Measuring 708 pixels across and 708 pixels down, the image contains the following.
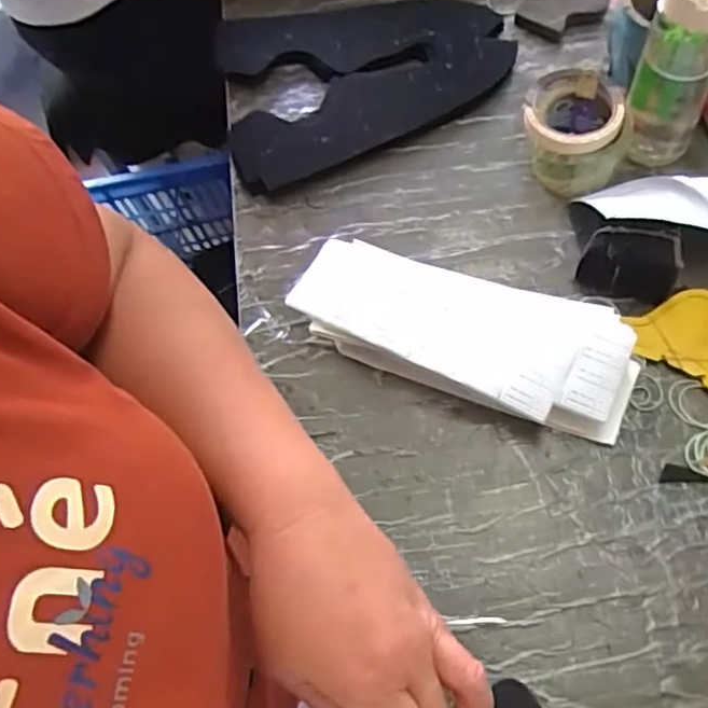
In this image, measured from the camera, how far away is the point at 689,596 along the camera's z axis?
1.638 feet

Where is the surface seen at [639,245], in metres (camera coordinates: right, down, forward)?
(0.258, -0.099, 0.576)

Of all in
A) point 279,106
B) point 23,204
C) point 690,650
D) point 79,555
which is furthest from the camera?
point 279,106

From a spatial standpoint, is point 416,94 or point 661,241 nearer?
point 661,241

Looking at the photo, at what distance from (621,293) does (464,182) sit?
200 mm

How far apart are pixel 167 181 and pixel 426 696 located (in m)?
0.834

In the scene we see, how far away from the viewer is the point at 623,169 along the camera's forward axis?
671mm

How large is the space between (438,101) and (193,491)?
21.94 inches

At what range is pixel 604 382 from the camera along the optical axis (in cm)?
54.0

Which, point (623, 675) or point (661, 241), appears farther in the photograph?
point (661, 241)

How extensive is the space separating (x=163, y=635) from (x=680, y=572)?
420mm

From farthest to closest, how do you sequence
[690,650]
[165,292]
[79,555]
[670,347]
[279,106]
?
[279,106] → [670,347] → [690,650] → [165,292] → [79,555]

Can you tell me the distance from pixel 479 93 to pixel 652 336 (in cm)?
33.3

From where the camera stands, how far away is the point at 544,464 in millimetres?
560

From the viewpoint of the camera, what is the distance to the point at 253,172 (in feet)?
2.317

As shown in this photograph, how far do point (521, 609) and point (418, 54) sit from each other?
58.4 centimetres

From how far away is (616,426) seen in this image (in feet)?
1.795

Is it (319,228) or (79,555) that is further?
(319,228)

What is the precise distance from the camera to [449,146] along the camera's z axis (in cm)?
70.9

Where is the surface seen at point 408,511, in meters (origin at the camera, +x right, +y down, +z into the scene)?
(0.048, 0.131, 0.559)

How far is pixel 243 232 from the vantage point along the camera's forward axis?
693 millimetres

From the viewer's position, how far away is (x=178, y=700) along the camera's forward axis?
26.1cm

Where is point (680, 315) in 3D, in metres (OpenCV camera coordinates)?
(0.299, -0.036, 0.580)
